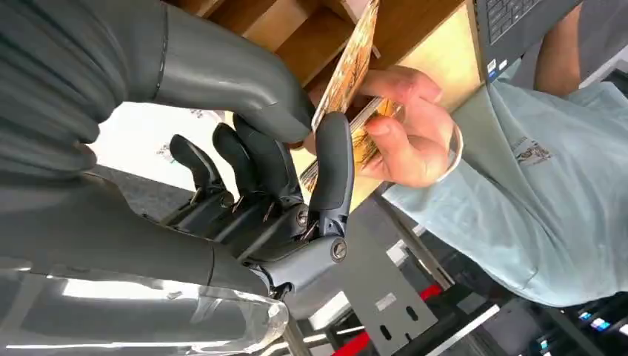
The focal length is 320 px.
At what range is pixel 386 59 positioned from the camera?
0.27 metres

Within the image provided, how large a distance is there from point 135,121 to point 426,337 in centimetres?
93.3

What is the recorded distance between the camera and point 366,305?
1.03 meters

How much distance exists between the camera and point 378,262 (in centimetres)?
108.9

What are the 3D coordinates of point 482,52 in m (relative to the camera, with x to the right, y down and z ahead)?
(0.268, -0.205, 0.508)

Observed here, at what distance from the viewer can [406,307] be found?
0.98m

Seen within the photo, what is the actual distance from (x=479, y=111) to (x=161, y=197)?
1257mm

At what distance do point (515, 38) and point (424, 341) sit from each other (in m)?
0.79

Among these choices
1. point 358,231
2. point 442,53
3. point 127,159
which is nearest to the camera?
point 127,159

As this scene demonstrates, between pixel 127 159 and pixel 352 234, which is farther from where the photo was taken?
pixel 352 234

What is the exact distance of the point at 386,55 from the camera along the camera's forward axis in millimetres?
271

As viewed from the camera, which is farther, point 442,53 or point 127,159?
point 442,53

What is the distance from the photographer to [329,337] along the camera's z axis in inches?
140.87

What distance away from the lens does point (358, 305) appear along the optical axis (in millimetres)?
1039

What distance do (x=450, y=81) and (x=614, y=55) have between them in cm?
325.7

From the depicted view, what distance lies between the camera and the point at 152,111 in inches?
11.31

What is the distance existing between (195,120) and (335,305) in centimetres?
342.0

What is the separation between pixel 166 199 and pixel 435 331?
3.799 feet

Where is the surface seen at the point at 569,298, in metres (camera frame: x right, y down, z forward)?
(0.352, 0.163, 0.438)

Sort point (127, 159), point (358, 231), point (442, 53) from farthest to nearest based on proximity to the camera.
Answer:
point (358, 231)
point (442, 53)
point (127, 159)

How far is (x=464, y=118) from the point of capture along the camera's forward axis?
613 mm

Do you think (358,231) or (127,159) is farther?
(358,231)

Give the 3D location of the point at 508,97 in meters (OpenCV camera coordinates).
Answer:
(0.381, -0.163, 0.625)
